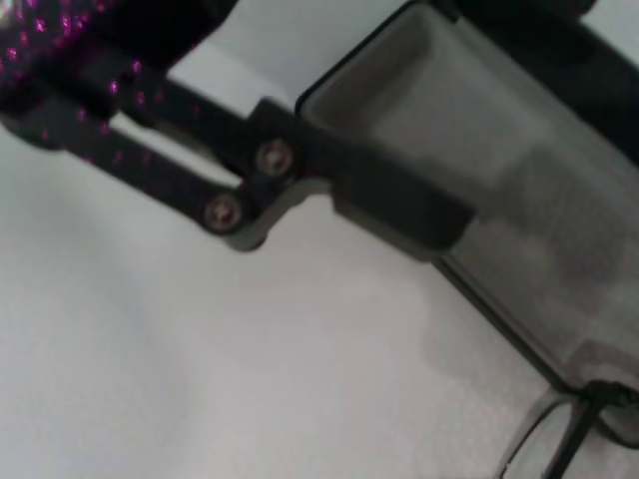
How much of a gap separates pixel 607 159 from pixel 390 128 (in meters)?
0.081

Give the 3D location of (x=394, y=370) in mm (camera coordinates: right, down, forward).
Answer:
(26, 48, 225)

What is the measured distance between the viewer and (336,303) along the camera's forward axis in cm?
23.4

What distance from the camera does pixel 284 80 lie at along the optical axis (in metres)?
0.255

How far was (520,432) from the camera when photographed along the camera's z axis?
0.214 meters

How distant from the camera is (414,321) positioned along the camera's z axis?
8.99 inches

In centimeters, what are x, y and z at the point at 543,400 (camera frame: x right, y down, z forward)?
(7.7, 5.7, 21.6)

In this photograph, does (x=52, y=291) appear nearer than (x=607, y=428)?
No

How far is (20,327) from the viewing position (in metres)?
0.252

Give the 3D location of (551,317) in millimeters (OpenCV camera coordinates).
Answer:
(81, 28, 218)

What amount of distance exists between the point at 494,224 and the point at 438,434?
80 mm

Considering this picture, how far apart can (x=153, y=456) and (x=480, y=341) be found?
5.16 inches

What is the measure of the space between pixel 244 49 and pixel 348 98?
0.053 metres

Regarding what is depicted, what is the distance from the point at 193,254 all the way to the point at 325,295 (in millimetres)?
58

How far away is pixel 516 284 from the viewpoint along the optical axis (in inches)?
8.71

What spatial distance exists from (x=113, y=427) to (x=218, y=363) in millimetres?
48

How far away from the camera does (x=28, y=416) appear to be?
244mm

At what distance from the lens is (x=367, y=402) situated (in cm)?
22.4

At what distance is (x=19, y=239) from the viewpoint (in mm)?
262
